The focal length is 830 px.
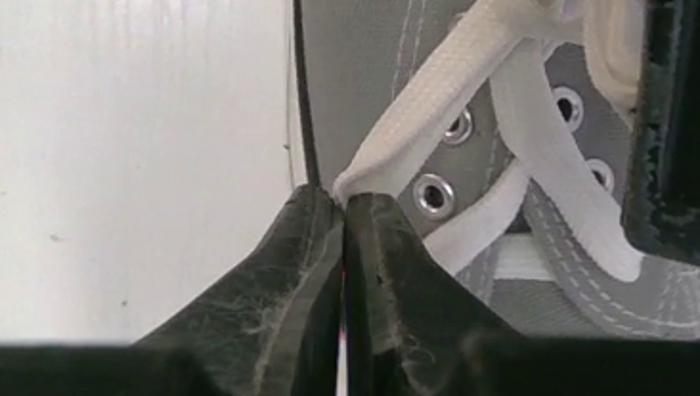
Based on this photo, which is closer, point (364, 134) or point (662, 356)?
point (662, 356)

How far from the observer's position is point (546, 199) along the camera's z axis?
0.153 metres

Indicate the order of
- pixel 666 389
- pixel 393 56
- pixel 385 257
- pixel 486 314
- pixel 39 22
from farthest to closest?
pixel 39 22 → pixel 393 56 → pixel 385 257 → pixel 486 314 → pixel 666 389

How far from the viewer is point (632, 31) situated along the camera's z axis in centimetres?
13.3

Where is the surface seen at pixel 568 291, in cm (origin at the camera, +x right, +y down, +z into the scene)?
(4.3, 1.8, 16.4)

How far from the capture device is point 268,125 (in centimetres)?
20.5

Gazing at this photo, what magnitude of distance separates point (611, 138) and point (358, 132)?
0.052m

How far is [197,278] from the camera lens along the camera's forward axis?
217 mm

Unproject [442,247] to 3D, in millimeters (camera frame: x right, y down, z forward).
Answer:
(17, 9, 157)

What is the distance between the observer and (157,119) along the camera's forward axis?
0.205 metres

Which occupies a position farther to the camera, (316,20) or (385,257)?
(316,20)

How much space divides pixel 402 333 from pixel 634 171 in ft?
0.122

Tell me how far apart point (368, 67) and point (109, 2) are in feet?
0.267

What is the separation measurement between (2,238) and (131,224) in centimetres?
3.4

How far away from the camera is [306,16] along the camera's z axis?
0.523ft

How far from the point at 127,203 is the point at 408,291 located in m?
0.130

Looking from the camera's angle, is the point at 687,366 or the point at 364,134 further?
the point at 364,134

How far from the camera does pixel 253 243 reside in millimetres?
214

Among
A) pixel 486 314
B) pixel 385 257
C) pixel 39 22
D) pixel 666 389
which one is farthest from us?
pixel 39 22

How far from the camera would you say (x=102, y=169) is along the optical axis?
209 millimetres

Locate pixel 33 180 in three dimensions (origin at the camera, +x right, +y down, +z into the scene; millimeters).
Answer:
(-80, -5, 211)

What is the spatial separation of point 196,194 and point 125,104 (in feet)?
0.094

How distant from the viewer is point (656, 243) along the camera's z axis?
0.348 ft
